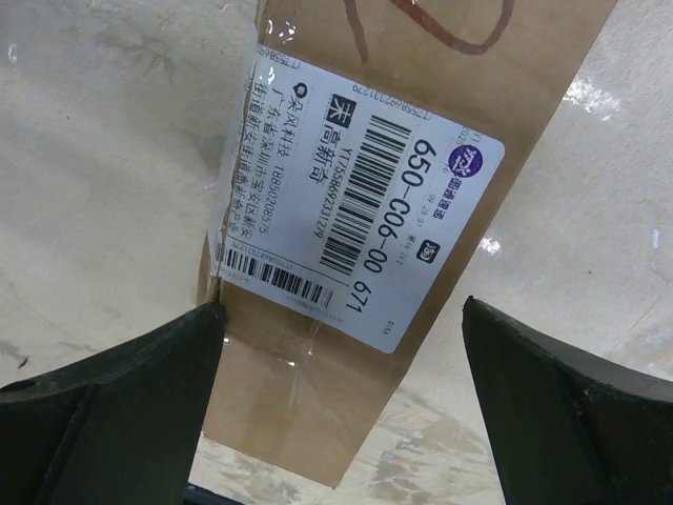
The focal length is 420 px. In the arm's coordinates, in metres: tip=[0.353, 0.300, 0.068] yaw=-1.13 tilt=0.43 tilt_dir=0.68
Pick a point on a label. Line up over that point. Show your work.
Label: at (361, 186)
Going straight down, the gripper lands at: (340, 308)
Offset right in the image ≈ 0.008 m
Offset up in the image ≈ 0.050 m
Image right, in the arm's axes = (cos(yaw), sin(yaw)) = (cos(-1.13), sin(-1.13)) = (0.427, -0.904)
Image up, in the arm's axes = (-sin(yaw), cos(yaw)) = (0.904, 0.427)
Move = offset right * image right + offset up * image up = 0.008 * (0.427, -0.904) + 0.050 * (0.904, 0.427) = (0.049, 0.014) m
Goal = tip + move = (0.353, 0.300) + (0.049, 0.014) = (0.402, 0.314) m
Length of the move = sqrt(0.049^2 + 0.014^2) = 0.051 m
Lined up before the move (within 0.02 m)? 0.051 >= 0.02, so no
